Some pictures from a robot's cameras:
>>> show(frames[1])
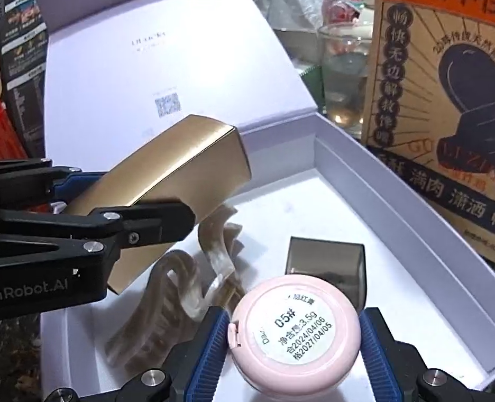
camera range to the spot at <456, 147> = 6 inches.
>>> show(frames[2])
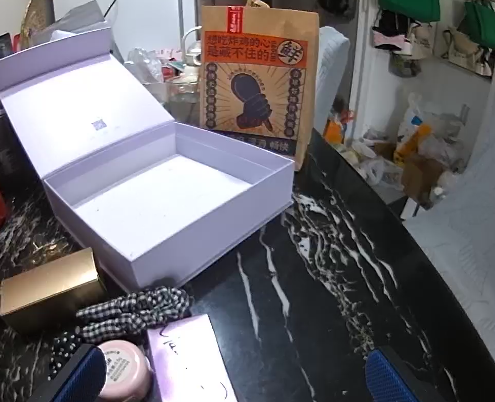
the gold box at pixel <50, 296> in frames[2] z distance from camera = 8 inches.
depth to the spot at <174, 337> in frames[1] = 7 inches.
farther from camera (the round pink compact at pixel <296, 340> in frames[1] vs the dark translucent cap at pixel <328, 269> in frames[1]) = The dark translucent cap.
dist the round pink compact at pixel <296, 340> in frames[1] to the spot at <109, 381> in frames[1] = 5 inches.
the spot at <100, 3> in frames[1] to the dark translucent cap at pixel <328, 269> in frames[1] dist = 14 inches.
